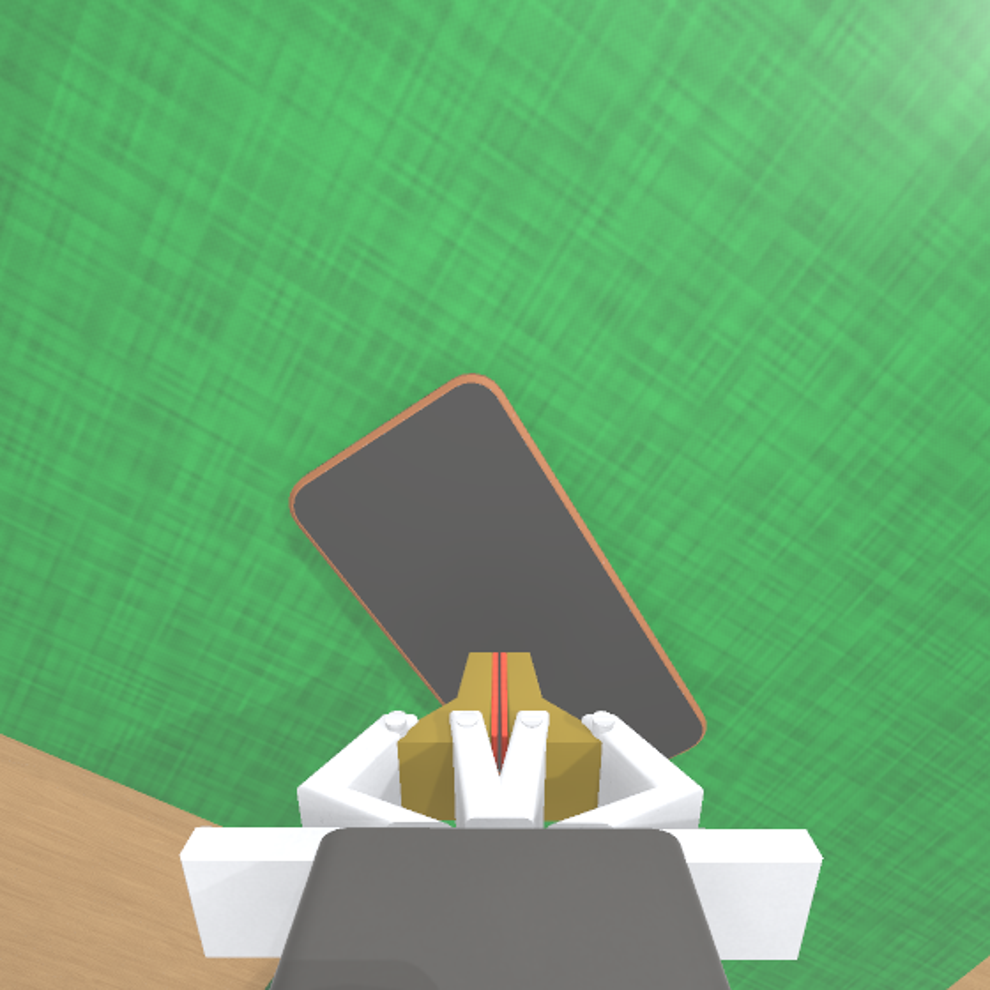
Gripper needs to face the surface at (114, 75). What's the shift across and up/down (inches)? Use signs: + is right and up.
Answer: -3.8, 5.9
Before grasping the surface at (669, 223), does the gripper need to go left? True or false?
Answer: False.
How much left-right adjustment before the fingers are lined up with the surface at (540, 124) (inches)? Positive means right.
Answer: 0.4
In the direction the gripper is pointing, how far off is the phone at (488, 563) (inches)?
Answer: 1.2
